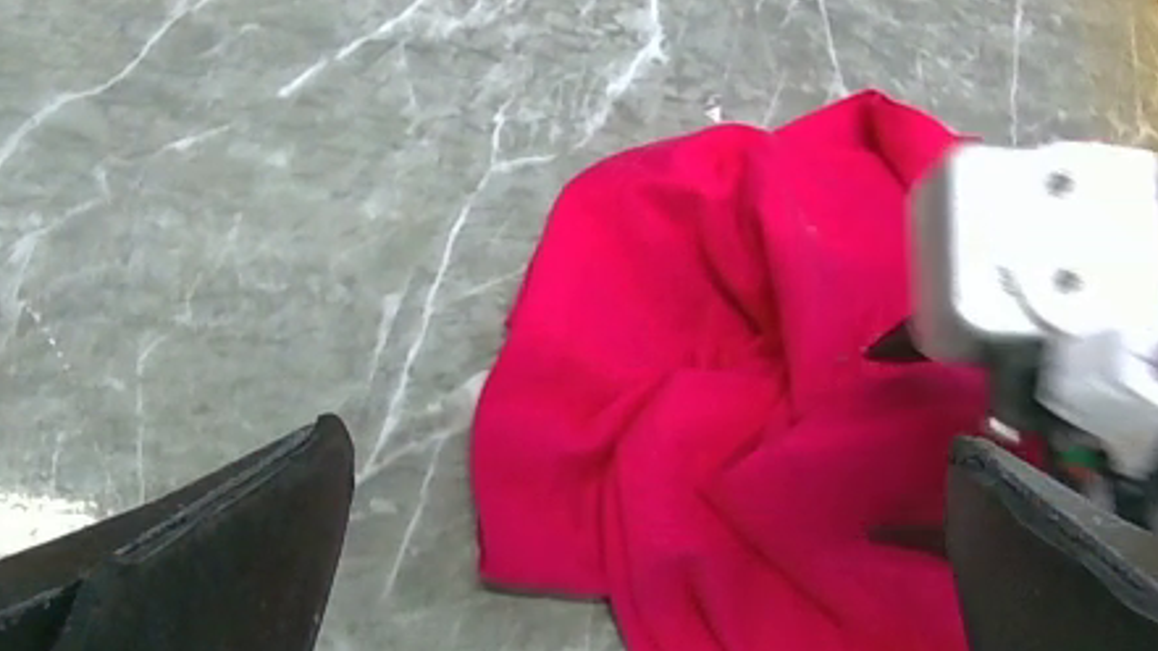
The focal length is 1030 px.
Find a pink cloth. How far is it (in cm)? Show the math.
Position in the image: (694, 444)
Edges: (477, 496), (953, 435)
Span in the image = √((953 - 477)² + (496 - 435)²) = 480 px
True span ≈ 17.3 cm
Distance = focal length · true span / span in the image = 1030 · 17.3 / 480 = 37.1 cm
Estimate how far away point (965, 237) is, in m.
0.20
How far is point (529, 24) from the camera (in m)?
0.45
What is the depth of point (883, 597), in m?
0.40
